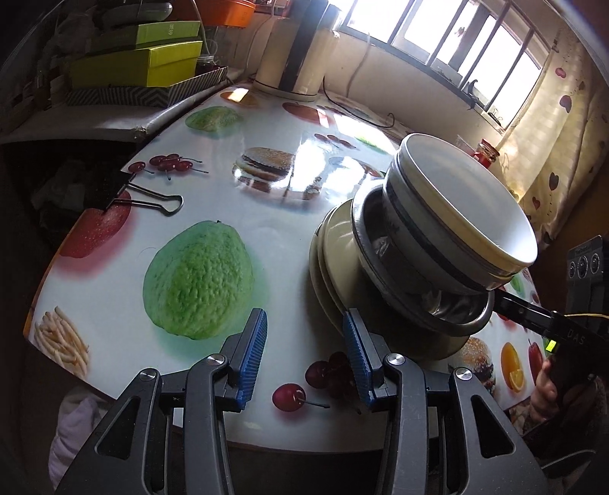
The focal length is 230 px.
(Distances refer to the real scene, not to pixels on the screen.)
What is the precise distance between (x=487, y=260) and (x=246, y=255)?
0.487ft

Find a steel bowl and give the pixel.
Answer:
(426,304)

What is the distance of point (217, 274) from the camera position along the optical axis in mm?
148

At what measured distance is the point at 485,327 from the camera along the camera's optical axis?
0.20m

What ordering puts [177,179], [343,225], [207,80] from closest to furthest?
[343,225] < [177,179] < [207,80]

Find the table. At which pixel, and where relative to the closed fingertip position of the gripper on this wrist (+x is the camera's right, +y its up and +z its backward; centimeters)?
(266, 228), offset (-2.9, 5.6, -5.4)

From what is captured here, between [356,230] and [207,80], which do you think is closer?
[356,230]

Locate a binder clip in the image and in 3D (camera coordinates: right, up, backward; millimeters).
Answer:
(141, 194), at (-141, 53, -163)

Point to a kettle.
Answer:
[297,49]

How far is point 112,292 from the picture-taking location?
0.372ft

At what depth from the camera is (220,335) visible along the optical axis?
0.416ft

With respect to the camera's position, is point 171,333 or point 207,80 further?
point 207,80

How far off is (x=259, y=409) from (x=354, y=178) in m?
0.26

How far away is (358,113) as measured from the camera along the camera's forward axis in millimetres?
497

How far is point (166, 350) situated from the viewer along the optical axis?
110mm

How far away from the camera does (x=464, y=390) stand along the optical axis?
0.05 meters

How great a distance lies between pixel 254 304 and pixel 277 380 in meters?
0.05

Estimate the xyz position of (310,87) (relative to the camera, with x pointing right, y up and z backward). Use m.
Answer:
(0.015, 0.350, -0.395)

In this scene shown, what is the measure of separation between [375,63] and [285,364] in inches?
29.74

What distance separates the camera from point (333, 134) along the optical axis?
1.116ft

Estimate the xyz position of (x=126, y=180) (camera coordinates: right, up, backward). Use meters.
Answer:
(-0.164, 0.070, -0.164)
